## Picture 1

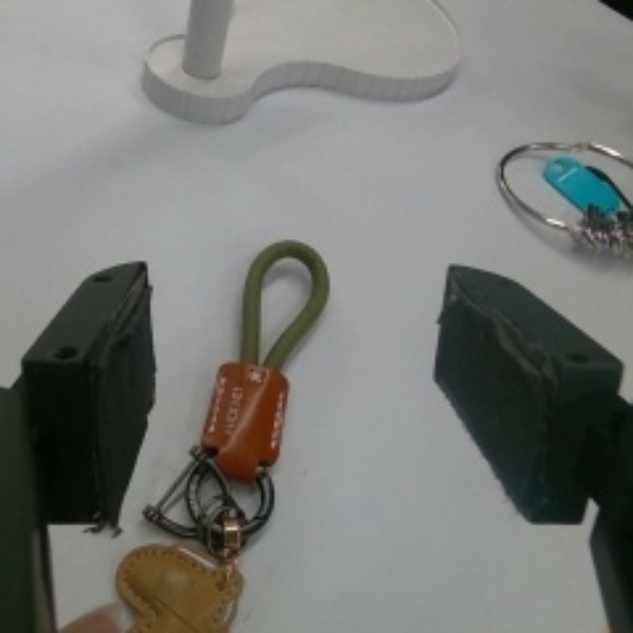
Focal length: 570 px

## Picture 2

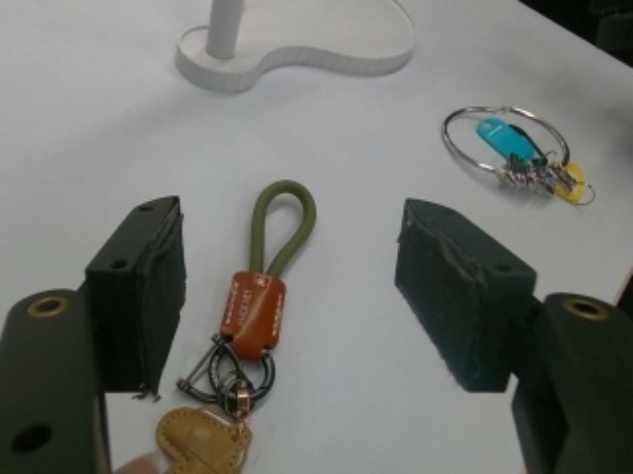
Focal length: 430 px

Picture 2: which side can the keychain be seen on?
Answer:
right
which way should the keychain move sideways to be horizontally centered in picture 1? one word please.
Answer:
left
